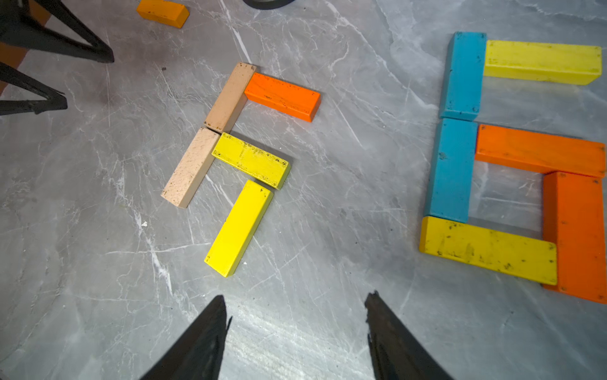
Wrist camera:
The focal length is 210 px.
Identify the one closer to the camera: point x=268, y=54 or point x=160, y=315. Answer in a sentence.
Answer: Point x=160, y=315 is the nearer one.
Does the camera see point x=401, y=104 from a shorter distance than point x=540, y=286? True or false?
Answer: False
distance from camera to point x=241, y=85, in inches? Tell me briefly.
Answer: Somewhere near 10.4 in.
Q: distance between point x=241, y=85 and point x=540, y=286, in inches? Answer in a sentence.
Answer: My estimate is 13.3 in.
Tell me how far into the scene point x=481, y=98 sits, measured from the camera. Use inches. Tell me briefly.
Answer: 8.6 in from the camera.
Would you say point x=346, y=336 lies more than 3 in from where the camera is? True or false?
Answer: True
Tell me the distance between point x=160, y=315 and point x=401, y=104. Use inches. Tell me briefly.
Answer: Close to 13.2 in.
